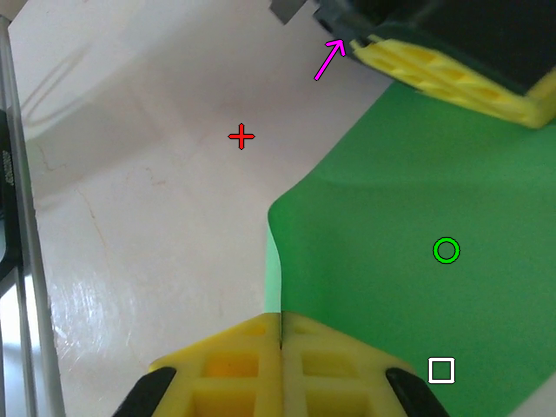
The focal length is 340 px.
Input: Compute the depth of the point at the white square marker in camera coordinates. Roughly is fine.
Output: Looking through the camera, the point at the white square marker is about 4 inches away.
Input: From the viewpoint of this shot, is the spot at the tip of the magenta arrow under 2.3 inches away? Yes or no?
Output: no
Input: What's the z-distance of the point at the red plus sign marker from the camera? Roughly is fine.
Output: The range from the camera to the point at the red plus sign marker is 7 inches.
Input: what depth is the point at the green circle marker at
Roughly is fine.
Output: The depth of the point at the green circle marker is 4 inches.
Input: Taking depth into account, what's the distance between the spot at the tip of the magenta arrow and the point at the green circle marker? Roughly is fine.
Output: The estimated distance from the point at the green circle marker to the spot at the tip of the magenta arrow is 3 inches.
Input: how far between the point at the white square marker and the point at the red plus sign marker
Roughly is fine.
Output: The Euclidean distance from the point at the white square marker to the point at the red plus sign marker measures 5 inches.
